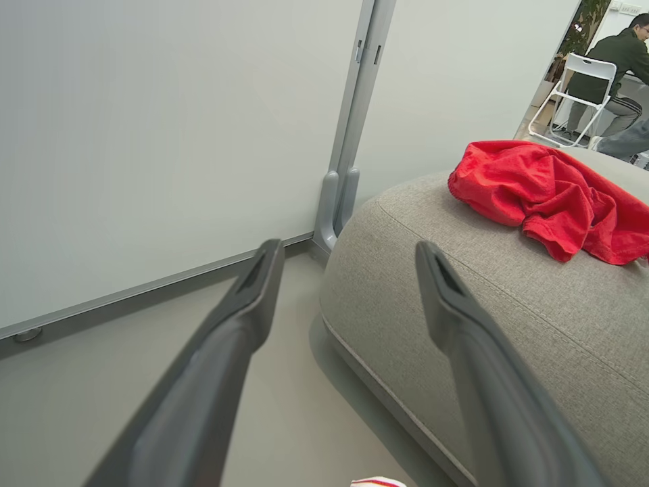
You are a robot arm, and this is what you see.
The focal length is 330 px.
Estimate the distance between the camera and the white folding chair at [590, 67].
Answer:
2.429 m
Give me the range from the camera to the grey upright post at [362, 87].
Answer:
0.664 m
For the log: distance between the surface at [122, 316] and the white folding chair at [590, 67]?
Answer:
3.460 m
What depth does the camera see the seated person at [623, 54] at?
Answer:
2.470 m
From this vantage point, how far off is the surface at [125, 161]?
Answer:
0.455 m
Which one's nearer, the surface at [122, 316] or the surface at [268, 450]?
Answer:
the surface at [268, 450]
